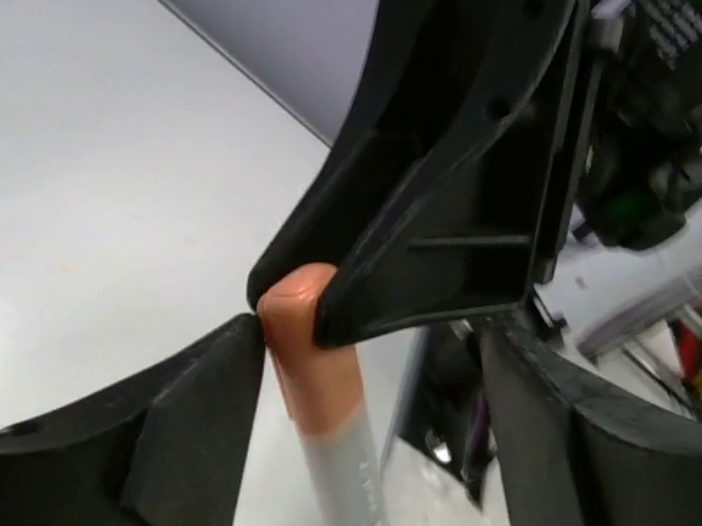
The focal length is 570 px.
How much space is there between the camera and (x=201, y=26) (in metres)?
0.742

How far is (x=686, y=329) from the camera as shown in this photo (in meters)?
1.062

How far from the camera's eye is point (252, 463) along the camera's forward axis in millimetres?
403

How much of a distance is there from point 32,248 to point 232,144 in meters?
0.253

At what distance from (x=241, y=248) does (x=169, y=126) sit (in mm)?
148

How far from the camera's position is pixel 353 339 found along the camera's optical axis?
145 millimetres

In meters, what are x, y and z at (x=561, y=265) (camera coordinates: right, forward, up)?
(0.185, 0.482, -0.003)

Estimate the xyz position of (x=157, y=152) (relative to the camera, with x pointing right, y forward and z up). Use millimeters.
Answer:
(-176, 530, 102)

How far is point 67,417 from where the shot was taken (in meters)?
0.084

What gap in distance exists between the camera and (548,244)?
0.191 meters

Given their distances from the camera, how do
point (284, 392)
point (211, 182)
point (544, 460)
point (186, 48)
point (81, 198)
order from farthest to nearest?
point (186, 48) > point (211, 182) > point (81, 198) > point (284, 392) > point (544, 460)

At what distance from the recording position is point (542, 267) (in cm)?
19.1

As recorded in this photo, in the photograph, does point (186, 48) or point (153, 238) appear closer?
point (153, 238)

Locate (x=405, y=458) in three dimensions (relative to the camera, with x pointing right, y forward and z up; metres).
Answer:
(0.048, 0.490, -0.171)

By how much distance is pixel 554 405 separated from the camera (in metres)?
0.083

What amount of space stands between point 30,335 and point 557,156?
33.3 centimetres

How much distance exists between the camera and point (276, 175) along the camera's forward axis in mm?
620

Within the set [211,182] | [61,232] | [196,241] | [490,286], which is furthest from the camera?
[211,182]

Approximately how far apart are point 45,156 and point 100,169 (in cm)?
4.0

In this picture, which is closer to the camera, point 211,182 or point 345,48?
point 211,182

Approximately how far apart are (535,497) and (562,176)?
0.394 ft

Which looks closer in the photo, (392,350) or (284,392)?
(284,392)

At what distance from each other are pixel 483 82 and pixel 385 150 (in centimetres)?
3.6
